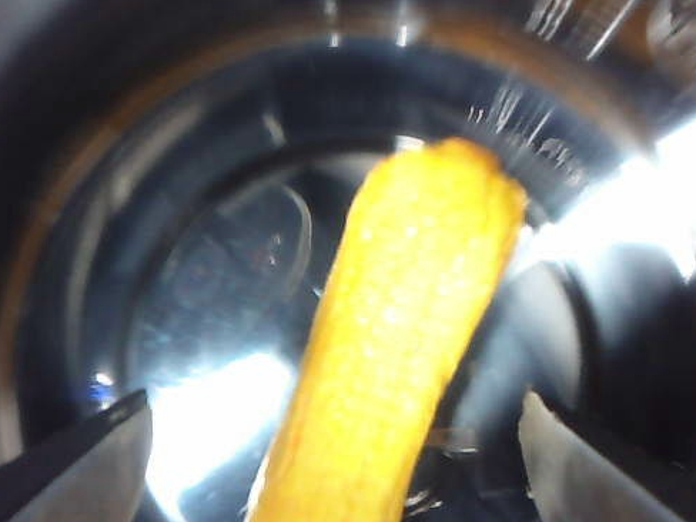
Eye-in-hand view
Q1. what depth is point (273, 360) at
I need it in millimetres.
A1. 190 millimetres from the camera.

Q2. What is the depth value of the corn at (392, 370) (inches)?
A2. Estimated at 5.2 inches.

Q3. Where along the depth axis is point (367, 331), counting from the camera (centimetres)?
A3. 13.2 centimetres, roughly.

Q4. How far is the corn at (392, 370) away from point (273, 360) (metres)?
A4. roughly 0.067 metres

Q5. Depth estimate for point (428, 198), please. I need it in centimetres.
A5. Somewhere near 13.6 centimetres.

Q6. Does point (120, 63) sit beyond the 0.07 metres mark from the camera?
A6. Yes

